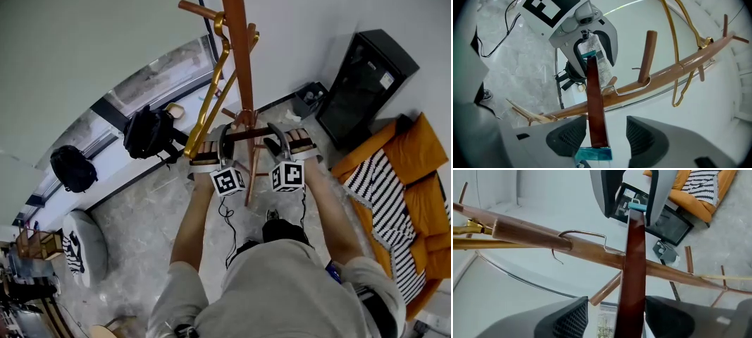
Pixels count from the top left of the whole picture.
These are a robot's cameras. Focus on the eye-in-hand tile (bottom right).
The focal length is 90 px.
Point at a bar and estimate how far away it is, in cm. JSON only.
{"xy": [632, 279], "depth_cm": 10.4}
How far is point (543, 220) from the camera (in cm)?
104.8
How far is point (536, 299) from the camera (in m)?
0.56
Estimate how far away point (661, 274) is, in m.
0.17
